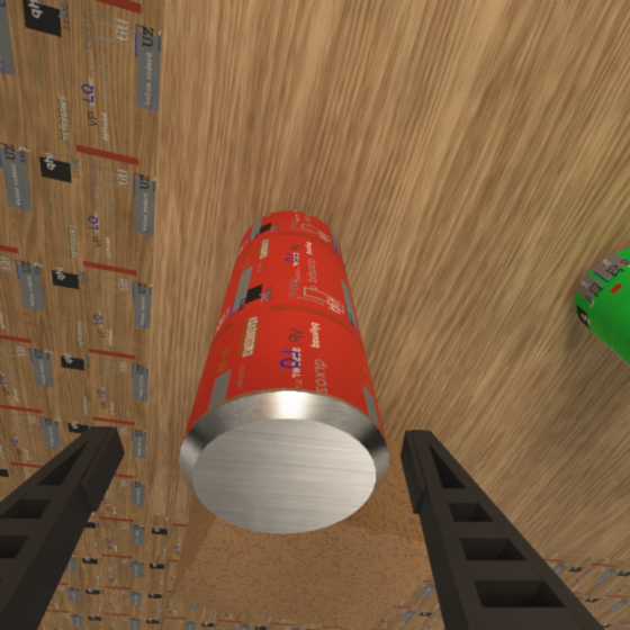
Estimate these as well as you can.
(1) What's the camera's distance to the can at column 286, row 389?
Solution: 9.0 centimetres
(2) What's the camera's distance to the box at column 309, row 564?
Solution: 23.9 centimetres
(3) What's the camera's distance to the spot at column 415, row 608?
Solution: 220.3 centimetres
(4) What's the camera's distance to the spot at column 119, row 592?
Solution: 198.1 centimetres
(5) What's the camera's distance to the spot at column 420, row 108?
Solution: 17.8 centimetres
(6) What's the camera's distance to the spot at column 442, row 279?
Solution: 22.4 centimetres
